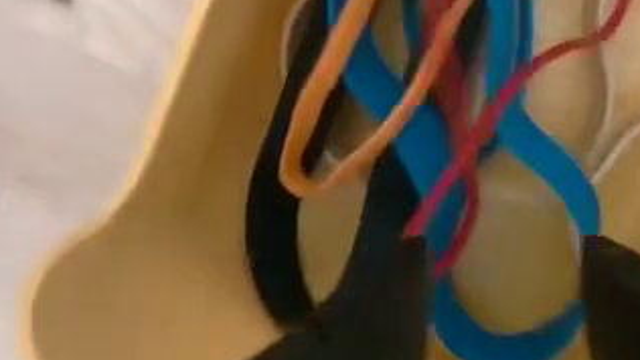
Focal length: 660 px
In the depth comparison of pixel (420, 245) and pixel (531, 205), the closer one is pixel (420, 245).
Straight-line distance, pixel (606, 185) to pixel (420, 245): 9.6 cm.
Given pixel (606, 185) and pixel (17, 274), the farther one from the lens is pixel (17, 274).
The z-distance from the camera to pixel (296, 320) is 19.3 cm.
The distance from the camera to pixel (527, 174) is 17.7 cm.
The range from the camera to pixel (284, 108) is 17.2 cm.
